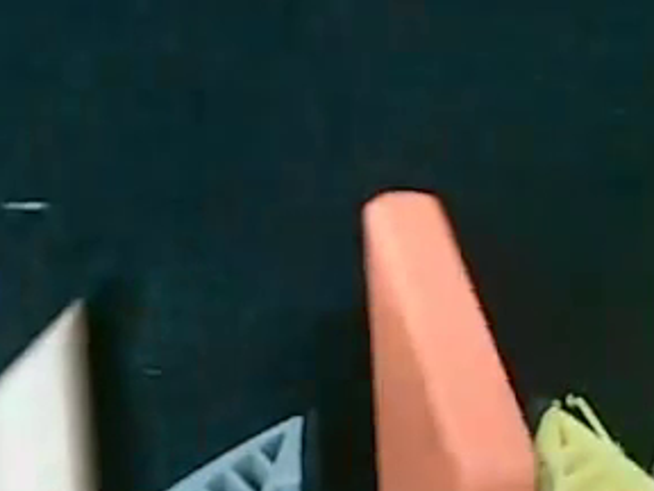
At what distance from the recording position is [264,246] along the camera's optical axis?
121 millimetres

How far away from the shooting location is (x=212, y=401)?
12.5cm

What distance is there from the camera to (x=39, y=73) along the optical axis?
117 millimetres

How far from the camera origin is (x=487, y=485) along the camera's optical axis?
0.093m

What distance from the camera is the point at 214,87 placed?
11.7 centimetres

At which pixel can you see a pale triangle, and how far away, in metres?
(5, 480), 0.124 metres

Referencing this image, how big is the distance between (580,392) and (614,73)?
0.126 feet

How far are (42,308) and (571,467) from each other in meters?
0.063

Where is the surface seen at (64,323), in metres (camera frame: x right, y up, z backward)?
(-0.031, -0.009, -0.121)

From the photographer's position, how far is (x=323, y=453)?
0.416ft

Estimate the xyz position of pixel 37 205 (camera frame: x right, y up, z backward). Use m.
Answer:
(-0.033, 0.004, -0.120)

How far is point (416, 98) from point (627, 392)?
4.5 cm

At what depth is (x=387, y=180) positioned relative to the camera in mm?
120

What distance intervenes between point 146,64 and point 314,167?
0.071 ft

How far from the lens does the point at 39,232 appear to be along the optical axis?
120 mm
